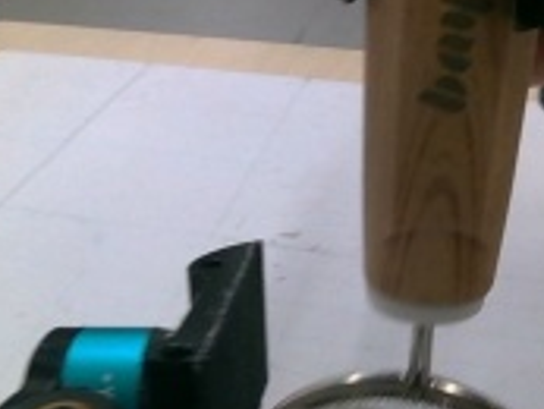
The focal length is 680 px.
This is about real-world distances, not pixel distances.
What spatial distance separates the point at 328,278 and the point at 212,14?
2.235m

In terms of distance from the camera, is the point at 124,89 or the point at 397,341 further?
the point at 124,89

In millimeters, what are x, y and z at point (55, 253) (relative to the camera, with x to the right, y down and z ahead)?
(-107, 25, 353)

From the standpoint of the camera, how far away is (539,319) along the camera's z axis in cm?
29.6

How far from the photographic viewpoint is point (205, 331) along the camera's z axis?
82 mm

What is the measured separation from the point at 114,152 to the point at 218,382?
36.5 centimetres

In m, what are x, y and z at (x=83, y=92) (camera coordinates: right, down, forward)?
(-0.131, -0.077, 0.503)

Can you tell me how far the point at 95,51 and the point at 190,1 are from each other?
2.059 meters

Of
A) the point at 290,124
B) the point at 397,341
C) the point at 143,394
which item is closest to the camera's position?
the point at 143,394

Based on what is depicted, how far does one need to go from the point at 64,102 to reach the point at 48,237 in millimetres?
156

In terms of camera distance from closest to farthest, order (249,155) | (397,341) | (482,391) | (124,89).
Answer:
(482,391), (397,341), (249,155), (124,89)

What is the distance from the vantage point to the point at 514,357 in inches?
10.92

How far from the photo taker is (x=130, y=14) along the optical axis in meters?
2.459

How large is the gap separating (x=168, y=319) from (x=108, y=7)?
2392mm

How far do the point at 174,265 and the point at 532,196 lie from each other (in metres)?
0.203

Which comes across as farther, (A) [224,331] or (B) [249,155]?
(B) [249,155]

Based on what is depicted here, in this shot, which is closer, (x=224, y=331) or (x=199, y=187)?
(x=224, y=331)

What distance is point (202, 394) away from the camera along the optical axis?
77 mm

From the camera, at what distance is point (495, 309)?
0.303m

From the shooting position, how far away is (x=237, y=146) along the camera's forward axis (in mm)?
434

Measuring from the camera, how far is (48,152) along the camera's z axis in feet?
1.429

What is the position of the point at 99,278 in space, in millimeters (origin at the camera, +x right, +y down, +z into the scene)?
(-82, 36, 335)

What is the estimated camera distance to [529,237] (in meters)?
0.346
